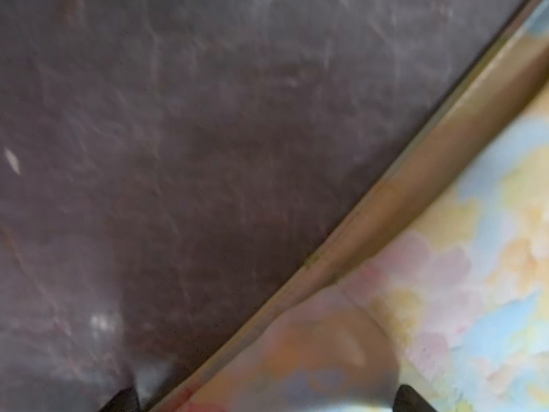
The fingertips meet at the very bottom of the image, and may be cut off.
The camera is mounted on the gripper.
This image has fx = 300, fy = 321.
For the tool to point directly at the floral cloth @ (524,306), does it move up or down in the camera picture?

up

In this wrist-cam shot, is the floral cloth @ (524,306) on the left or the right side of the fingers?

right

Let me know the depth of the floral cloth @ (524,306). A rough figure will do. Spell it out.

ten centimetres

